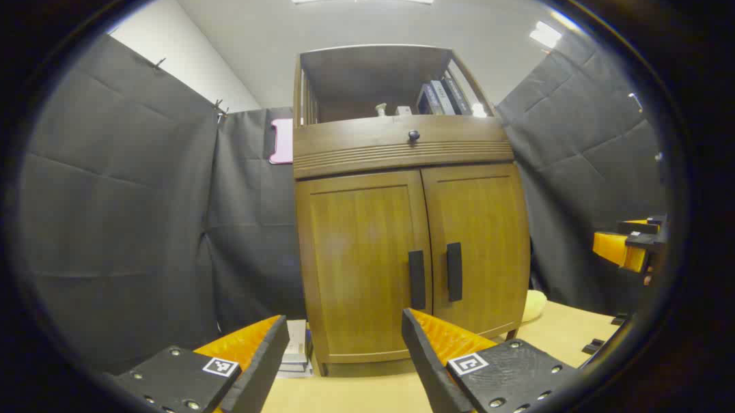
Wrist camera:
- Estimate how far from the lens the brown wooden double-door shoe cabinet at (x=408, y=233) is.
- From the lens, the brown wooden double-door shoe cabinet at (x=408, y=233) is about 45.5 centimeters away.
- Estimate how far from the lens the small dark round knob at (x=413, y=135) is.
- From the lens, the small dark round knob at (x=413, y=135) is about 47.9 centimeters away.
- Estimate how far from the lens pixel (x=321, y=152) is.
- From the lens, pixel (x=321, y=152) is about 48.4 centimeters away.
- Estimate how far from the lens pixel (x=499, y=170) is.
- From the lens, pixel (x=499, y=170) is about 48.5 centimeters away.
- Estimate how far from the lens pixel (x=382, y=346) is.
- From the lens, pixel (x=382, y=346) is about 42.0 centimeters away.
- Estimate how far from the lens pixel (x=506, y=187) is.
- From the lens, pixel (x=506, y=187) is about 47.8 centimeters away.
